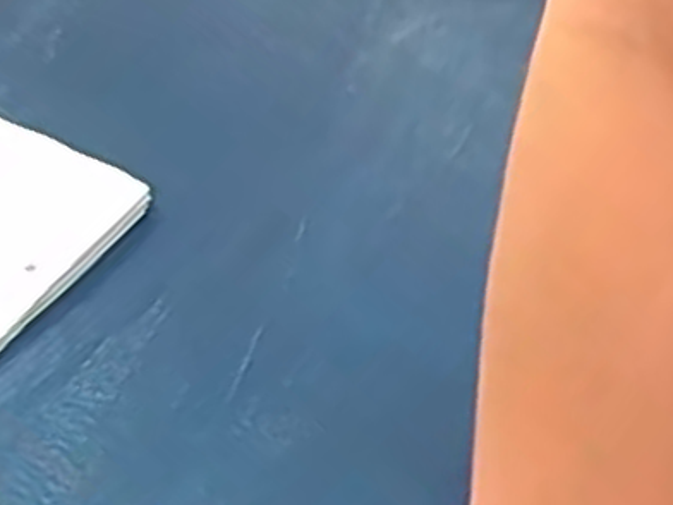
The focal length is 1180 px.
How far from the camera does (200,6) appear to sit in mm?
792

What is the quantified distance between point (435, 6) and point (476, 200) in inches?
7.07

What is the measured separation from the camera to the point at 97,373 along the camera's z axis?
0.605 metres

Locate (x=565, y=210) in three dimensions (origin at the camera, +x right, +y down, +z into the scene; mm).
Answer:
(52, -10, 265)

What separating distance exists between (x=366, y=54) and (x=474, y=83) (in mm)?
78

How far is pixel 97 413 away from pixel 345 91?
0.856 feet

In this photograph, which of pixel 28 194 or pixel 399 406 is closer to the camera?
pixel 399 406

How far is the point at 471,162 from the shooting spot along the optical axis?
0.670m

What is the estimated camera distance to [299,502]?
21.61 inches

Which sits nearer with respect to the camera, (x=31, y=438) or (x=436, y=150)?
(x=31, y=438)

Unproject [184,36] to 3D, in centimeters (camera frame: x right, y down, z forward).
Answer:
(-10.0, -14.3, 77.2)

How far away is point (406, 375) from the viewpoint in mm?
591

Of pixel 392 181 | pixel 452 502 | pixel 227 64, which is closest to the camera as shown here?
pixel 452 502

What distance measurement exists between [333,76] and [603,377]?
1.633 ft

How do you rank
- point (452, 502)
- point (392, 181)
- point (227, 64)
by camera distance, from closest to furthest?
point (452, 502), point (392, 181), point (227, 64)

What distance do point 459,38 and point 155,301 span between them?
0.860ft

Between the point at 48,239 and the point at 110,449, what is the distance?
13.9 cm

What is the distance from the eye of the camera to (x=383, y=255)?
0.643 metres

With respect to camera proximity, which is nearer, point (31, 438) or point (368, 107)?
point (31, 438)

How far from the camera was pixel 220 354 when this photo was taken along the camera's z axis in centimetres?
60.6

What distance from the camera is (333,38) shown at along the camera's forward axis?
30.18 inches

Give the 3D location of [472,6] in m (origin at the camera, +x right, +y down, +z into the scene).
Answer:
(0.090, -0.161, 0.764)

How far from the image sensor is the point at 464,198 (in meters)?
0.657
